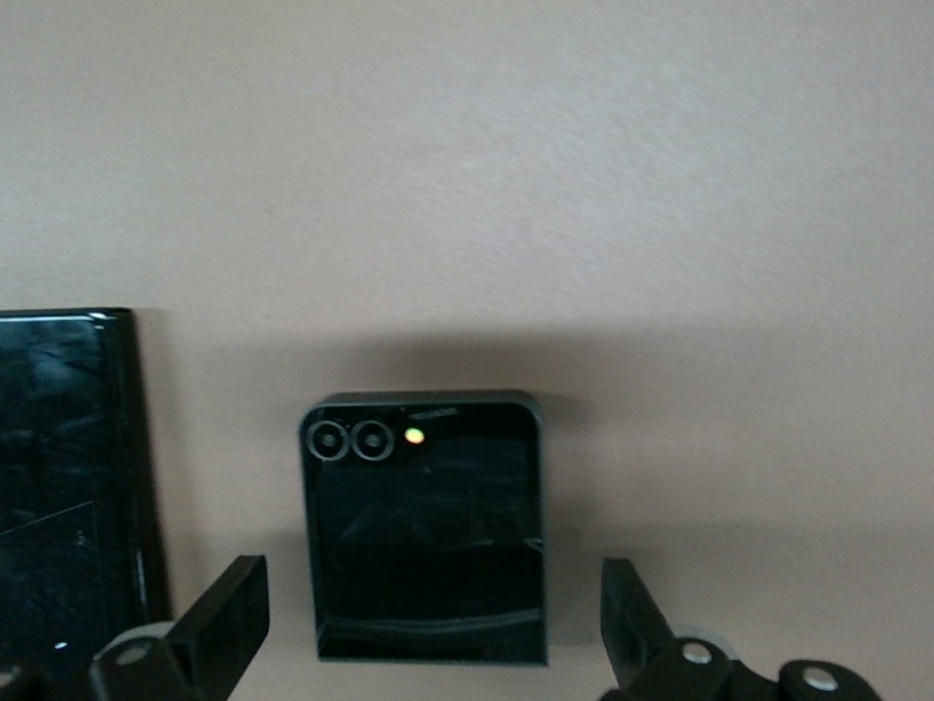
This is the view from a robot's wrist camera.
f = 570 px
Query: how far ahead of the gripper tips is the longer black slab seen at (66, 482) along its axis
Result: Estimated 0.6in.
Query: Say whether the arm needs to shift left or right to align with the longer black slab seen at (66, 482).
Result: Left, no doubt.
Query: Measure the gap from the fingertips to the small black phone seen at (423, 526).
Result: My estimate: 0.6in.
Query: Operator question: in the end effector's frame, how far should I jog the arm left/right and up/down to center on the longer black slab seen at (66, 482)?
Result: You'd move 4.7in left and 0.8in up.
